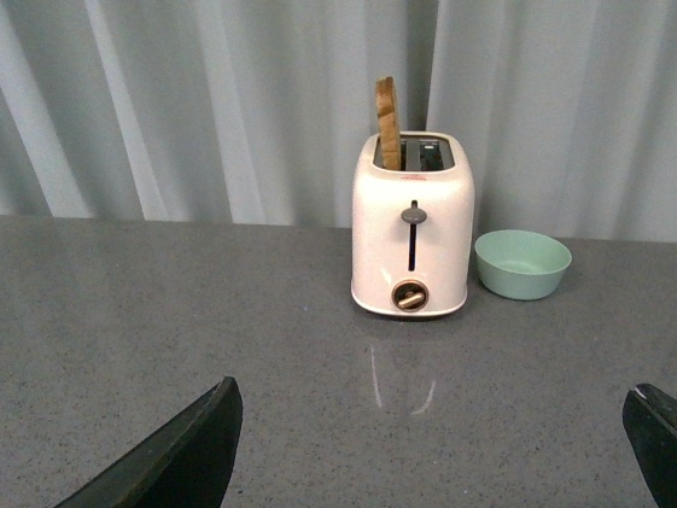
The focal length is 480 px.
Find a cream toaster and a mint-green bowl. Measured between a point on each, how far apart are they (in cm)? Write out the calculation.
Cream toaster: at (412, 214), depth ≈ 45.8 cm
Mint-green bowl: at (529, 254), depth ≈ 66.2 cm
Gap across the image ≈ 17.3 cm
Depth gap = 66.2 − 45.8 = 20.4 cm
Straight-line distance = √(gap across the image² + depth gap²) = √(17.3² + 20.4²) = 26.7 cm
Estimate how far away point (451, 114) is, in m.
0.659
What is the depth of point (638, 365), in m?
0.494
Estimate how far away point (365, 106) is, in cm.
64.6
